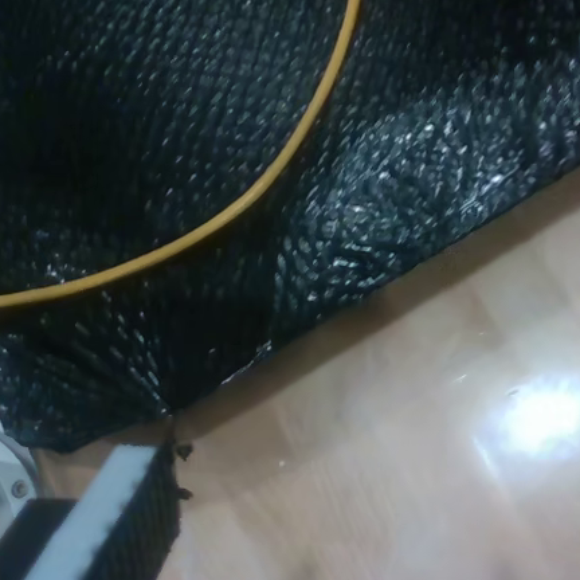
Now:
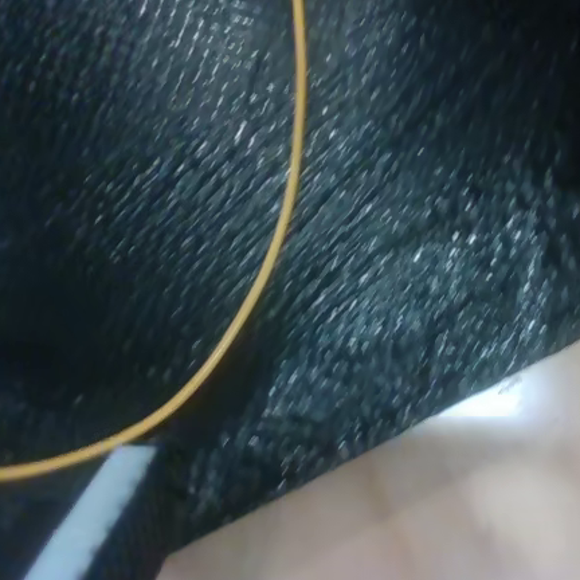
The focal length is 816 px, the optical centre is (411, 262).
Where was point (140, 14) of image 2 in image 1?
out of view
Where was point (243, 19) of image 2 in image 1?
out of view
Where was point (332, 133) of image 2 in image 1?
out of view
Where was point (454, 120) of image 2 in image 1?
out of view
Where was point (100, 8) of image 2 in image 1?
out of view
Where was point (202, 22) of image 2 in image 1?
out of view
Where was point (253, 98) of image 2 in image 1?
out of view
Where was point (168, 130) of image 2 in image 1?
out of view
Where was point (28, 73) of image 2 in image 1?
out of view
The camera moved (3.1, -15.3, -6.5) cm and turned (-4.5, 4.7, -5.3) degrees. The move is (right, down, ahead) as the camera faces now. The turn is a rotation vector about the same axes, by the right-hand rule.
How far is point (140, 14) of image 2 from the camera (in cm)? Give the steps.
Same point in image 1: out of view, so can't triangulate
Depth by eye: about 49.5 cm
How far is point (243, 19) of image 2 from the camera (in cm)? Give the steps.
Same point in image 1: out of view, so can't triangulate
Depth by eye: about 49.7 cm
